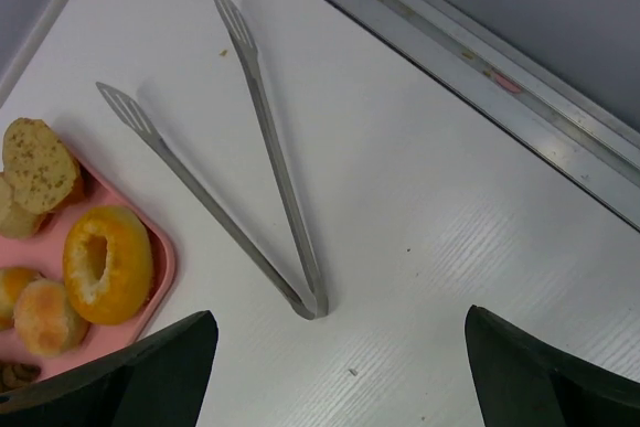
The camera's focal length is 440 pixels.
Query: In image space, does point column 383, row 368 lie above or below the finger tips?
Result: below
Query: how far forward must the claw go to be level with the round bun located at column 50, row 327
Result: about 0.110m
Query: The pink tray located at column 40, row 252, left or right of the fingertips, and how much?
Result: 0.296m to the left
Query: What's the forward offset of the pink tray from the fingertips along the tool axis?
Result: about 0.194m
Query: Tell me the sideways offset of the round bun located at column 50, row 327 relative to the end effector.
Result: 0.248m to the left
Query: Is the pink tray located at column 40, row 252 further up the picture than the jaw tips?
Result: yes
